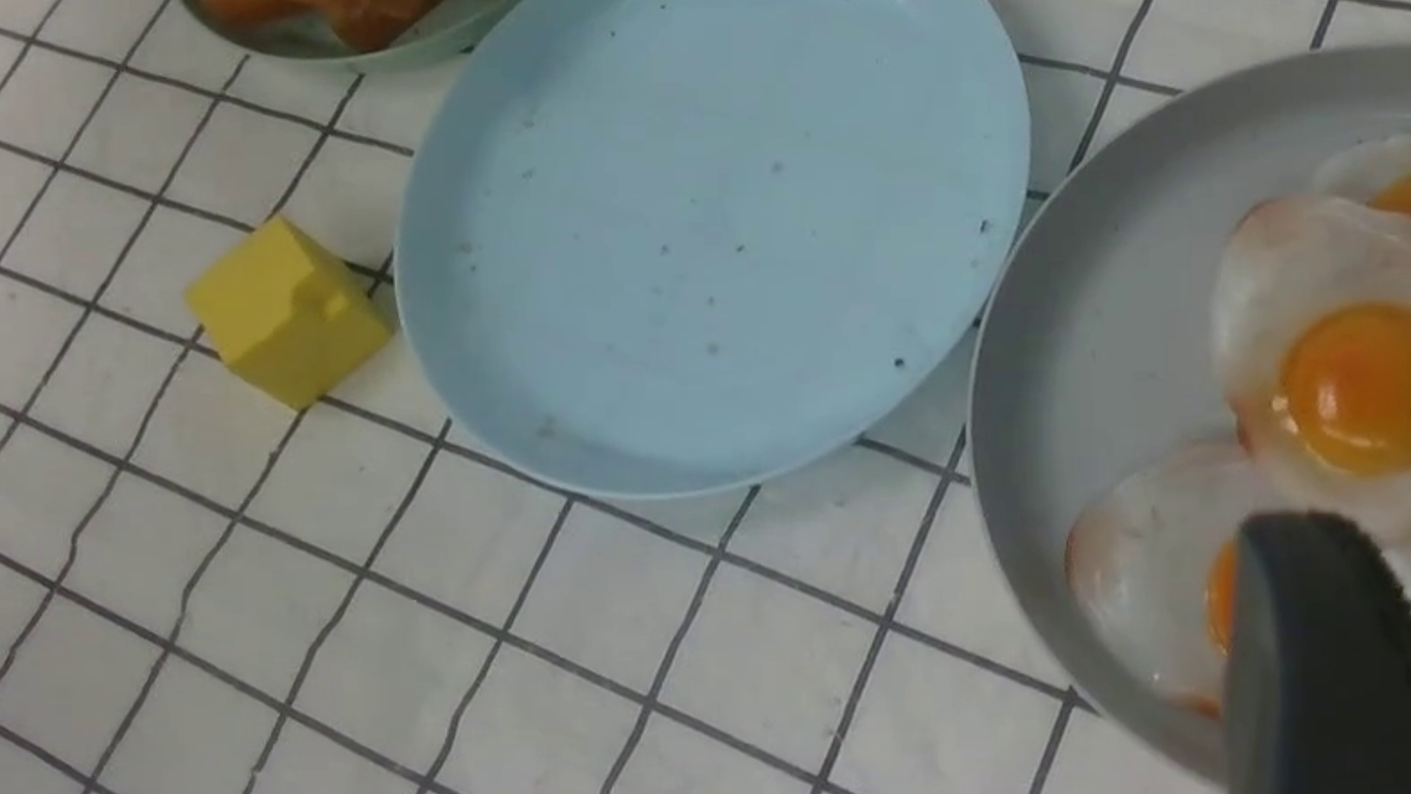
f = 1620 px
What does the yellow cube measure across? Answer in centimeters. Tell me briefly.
Best guess: 4.1 centimetres.
